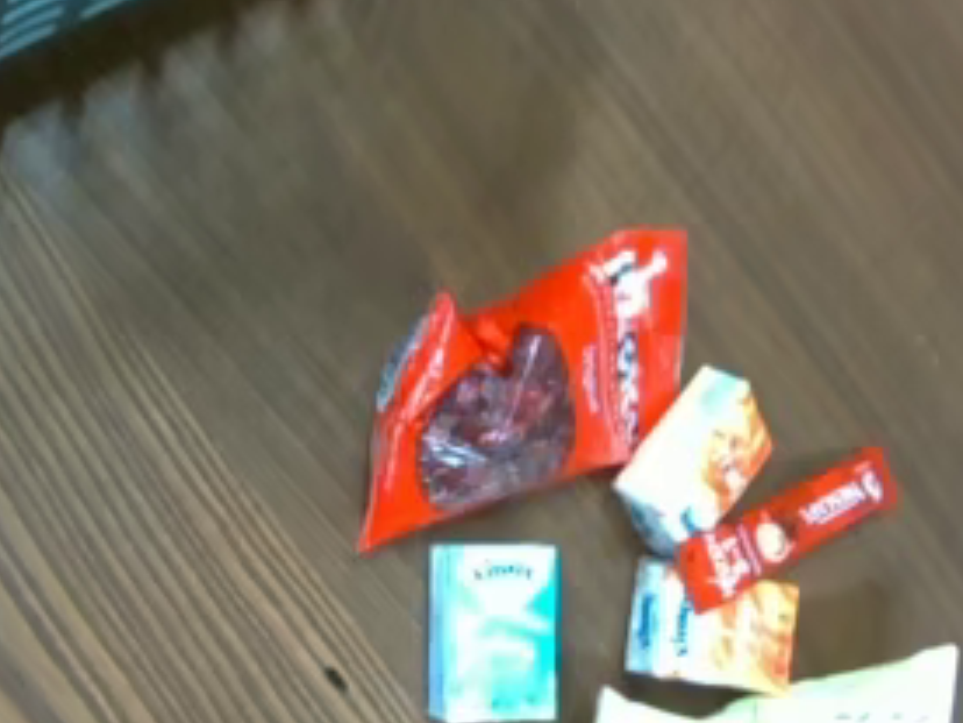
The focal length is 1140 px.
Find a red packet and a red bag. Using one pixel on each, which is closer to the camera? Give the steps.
Red packet: pixel (821, 508), depth ≈ 54.4 cm
Red bag: pixel (528, 392), depth ≈ 45.8 cm
Depths: 45.8 < 54.4
Closer to the camera: red bag
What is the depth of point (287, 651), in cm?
47.4
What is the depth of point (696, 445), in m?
0.50
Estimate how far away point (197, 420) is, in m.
0.47
